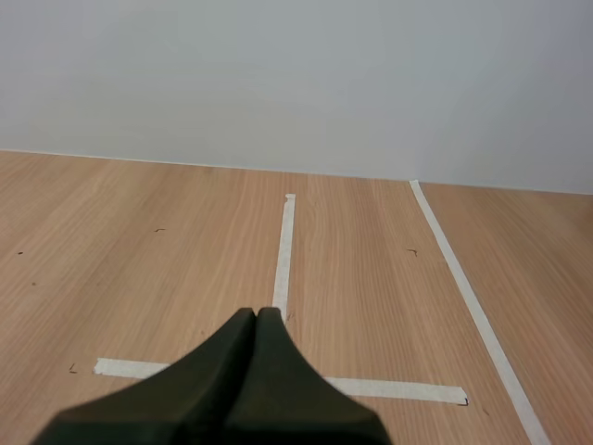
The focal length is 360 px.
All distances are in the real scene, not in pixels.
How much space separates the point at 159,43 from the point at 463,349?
425mm

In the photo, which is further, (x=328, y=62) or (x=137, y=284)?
(x=328, y=62)

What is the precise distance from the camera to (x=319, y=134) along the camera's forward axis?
0.453 m

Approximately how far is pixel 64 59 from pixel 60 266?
0.833ft

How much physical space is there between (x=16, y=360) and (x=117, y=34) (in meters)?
0.337

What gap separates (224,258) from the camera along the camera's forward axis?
333mm

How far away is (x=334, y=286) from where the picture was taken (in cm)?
31.3

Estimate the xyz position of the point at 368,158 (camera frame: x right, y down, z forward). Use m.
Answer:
(0.089, -0.087, 0.470)

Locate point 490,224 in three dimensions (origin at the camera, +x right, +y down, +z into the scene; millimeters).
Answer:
(220, -1, 413)

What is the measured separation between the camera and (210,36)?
0.389 m

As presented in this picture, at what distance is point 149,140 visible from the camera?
46.4 centimetres

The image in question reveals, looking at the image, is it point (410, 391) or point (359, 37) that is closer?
point (410, 391)

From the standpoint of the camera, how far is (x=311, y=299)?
29.9 centimetres

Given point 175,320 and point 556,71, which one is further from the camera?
point 556,71

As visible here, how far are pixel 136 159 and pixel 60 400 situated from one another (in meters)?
0.336

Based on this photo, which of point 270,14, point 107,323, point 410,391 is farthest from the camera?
point 270,14

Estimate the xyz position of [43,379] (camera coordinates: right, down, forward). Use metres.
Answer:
(-0.164, 0.098, 0.226)

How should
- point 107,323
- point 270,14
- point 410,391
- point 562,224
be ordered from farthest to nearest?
point 562,224 → point 270,14 → point 107,323 → point 410,391

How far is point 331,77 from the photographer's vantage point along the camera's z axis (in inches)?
16.18

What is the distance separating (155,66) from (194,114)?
0.218ft

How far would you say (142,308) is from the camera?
278mm

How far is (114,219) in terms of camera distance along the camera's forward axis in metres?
0.370

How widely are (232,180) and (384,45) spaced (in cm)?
23.5
